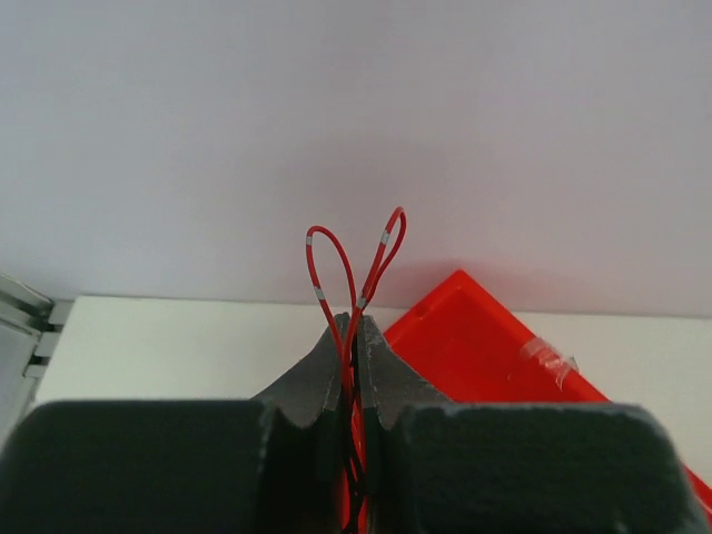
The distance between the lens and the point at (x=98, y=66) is 15.8 centimetres.
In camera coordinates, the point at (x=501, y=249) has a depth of 24.4 centimetres.
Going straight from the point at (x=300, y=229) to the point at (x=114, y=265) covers 16.4 centimetres.
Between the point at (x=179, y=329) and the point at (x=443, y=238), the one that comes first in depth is the point at (x=443, y=238).
